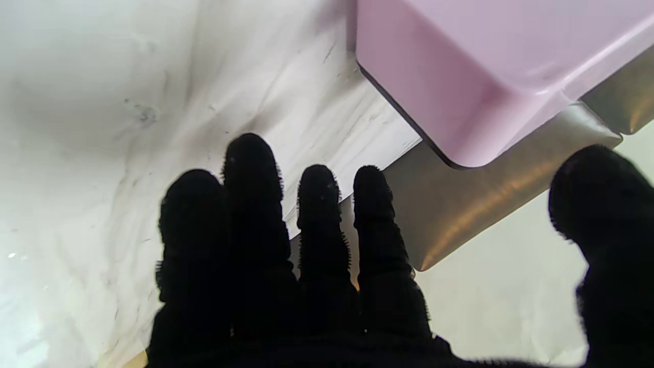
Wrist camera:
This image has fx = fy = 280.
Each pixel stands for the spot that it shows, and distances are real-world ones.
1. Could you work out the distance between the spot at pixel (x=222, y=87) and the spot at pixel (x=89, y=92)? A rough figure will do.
approx. 0.06 metres
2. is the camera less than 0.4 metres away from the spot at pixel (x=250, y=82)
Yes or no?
yes
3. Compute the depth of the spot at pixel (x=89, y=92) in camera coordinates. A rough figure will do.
approx. 0.12 metres
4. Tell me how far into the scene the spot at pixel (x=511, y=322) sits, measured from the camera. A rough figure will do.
approx. 0.43 metres
